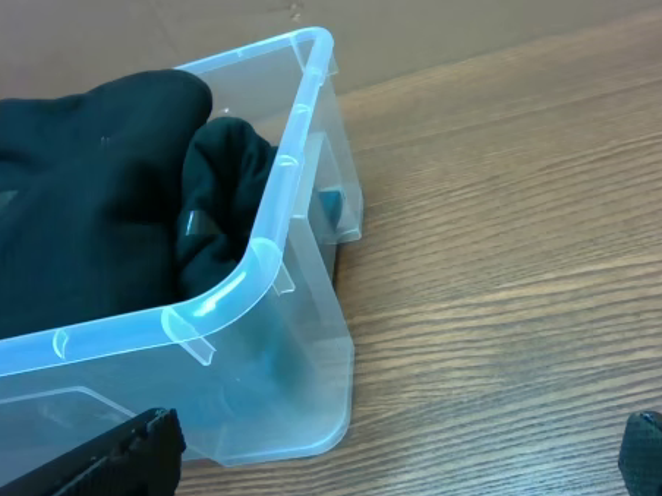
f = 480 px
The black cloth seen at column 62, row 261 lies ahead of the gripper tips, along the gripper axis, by 10.9 cm.
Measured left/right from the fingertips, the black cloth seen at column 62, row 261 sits 14.5 cm left.
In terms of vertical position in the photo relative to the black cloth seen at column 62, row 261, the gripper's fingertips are further down.
